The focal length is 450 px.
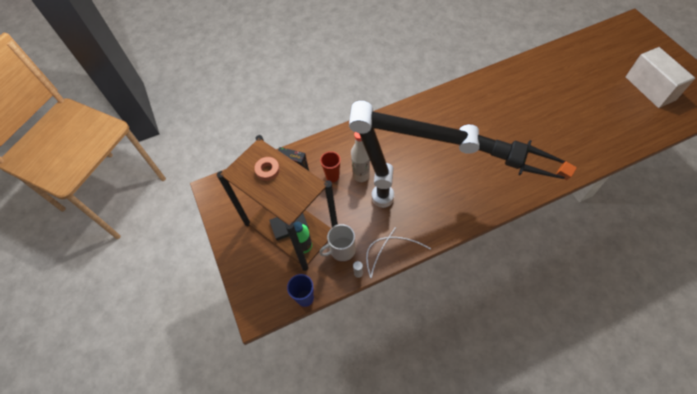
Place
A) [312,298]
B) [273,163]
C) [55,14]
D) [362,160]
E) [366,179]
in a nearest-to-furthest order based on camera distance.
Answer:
[273,163]
[312,298]
[362,160]
[366,179]
[55,14]

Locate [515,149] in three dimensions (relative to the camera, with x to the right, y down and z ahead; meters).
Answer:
(0.464, -0.131, 1.250)

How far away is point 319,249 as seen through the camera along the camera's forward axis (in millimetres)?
1424

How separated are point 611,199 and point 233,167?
1952 millimetres

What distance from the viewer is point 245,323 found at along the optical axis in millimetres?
1328

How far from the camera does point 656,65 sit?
159.1cm

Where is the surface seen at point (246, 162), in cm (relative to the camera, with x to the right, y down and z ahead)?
(-27.9, -9.6, 123.7)

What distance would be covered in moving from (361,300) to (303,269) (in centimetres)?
76.6

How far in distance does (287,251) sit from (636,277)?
65.66 inches

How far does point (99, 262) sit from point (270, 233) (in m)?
1.277

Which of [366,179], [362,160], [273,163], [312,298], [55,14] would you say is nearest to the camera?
[273,163]

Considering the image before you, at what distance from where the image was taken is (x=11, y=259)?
7.443ft

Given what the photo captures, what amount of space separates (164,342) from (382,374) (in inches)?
38.77

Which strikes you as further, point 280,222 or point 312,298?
point 280,222

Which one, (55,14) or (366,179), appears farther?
(55,14)

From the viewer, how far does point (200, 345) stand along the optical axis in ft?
6.619

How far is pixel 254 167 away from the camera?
1227mm

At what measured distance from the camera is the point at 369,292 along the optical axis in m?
2.101

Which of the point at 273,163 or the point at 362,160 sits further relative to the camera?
the point at 362,160

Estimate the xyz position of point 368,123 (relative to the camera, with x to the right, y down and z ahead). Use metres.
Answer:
(0.050, -0.183, 1.124)

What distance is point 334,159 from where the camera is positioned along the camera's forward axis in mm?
1516

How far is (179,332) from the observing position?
6.733ft

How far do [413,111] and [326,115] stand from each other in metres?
1.023
